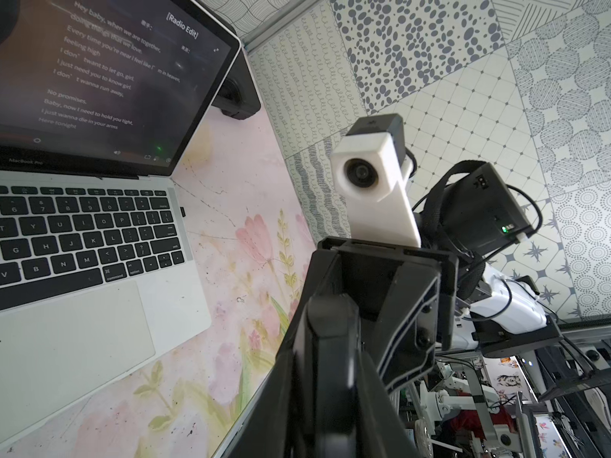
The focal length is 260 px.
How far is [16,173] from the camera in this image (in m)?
0.254

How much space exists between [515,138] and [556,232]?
24.5 cm

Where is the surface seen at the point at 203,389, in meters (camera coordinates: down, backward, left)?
(0.202, -0.361, 0.135)

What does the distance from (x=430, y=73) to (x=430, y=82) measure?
2.1 cm

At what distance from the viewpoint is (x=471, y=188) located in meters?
0.206

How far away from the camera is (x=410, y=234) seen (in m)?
0.176

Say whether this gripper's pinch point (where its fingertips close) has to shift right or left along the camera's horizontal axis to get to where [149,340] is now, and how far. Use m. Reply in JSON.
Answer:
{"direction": "left", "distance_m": 0.185}

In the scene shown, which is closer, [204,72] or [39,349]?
[39,349]

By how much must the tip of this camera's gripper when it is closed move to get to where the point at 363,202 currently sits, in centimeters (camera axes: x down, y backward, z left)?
(-6.5, -7.2, -3.3)

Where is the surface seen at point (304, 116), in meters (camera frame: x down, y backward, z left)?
(-0.330, -0.802, 0.002)

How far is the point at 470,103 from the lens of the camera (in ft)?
2.012

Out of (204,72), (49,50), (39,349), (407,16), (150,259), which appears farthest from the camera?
(407,16)

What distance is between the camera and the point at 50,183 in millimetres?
274

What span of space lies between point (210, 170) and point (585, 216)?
33.59 inches

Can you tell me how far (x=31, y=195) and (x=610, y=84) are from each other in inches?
38.58

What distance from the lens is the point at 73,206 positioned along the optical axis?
0.286m

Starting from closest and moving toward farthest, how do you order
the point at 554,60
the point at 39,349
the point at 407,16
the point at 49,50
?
1. the point at 49,50
2. the point at 39,349
3. the point at 554,60
4. the point at 407,16

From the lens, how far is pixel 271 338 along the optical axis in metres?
0.504

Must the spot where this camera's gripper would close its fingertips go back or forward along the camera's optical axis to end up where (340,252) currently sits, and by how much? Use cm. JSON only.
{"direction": "forward", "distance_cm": 9.1}

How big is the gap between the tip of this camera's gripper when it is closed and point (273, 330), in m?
0.448

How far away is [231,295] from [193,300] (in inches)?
3.24

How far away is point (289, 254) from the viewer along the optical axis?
0.645 metres

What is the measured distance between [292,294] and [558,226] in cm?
67.3

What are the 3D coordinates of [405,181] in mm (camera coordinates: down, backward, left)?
(-28, -158, -64)

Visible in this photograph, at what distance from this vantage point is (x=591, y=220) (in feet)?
1.865

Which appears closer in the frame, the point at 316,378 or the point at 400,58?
the point at 316,378
